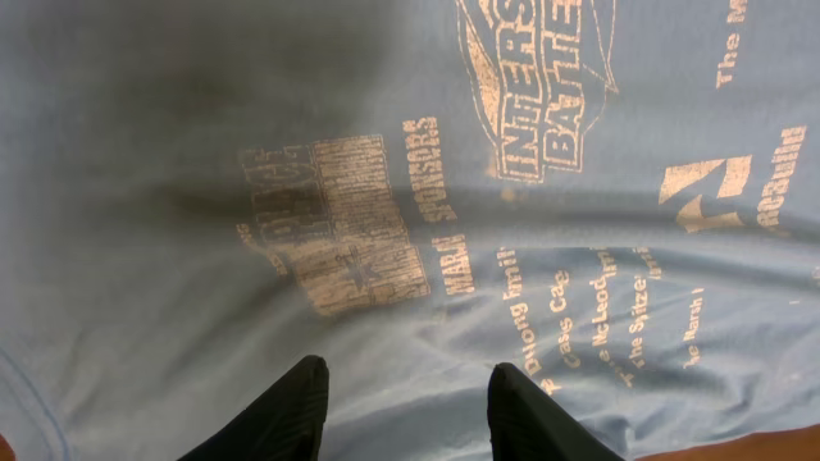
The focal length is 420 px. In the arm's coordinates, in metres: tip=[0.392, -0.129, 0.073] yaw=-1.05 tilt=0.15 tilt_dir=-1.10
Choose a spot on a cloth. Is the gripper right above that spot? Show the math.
Cloth: at (383, 192)
Where the gripper would land: (380, 226)
Error right in the image ≈ 0.001 m
Error up in the image ≈ 0.014 m
Image right, in the arm's axes = (cos(yaw), sin(yaw)) = (cos(-1.05), sin(-1.05)) = (0.498, -0.867)
Image up, in the arm's axes = (-sin(yaw), cos(yaw)) = (0.867, 0.498)
Move = error right · image right + error up · image up = 0.001 · (0.498, -0.867) + 0.014 · (0.867, 0.498) = (0.013, 0.006) m
Goal = tip + move = (0.392, -0.129) + (0.013, 0.006) = (0.405, -0.123) m
Length of the move = √(0.013² + 0.006²) = 0.014 m
Lined up (within 0.02 m)? 0.014 < 0.02, so yes
